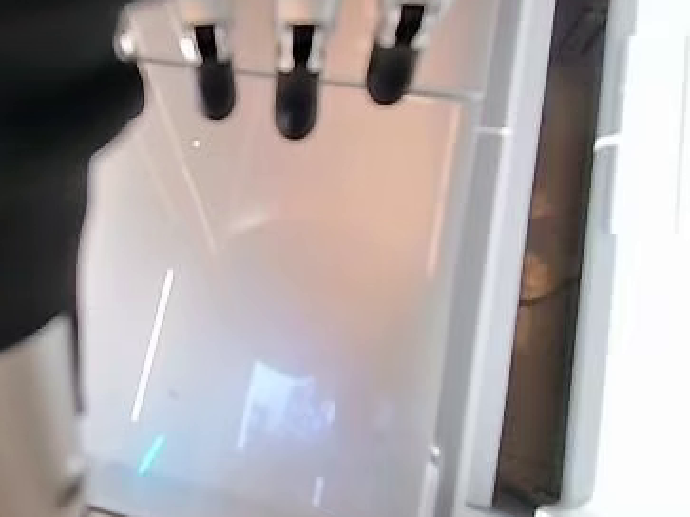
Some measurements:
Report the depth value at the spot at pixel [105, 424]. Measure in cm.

48.7

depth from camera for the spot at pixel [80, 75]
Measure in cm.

5.8

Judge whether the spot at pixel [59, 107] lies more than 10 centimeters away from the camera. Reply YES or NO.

NO

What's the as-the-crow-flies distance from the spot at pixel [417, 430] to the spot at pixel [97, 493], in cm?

27.2

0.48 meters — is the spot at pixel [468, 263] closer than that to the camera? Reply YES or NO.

NO

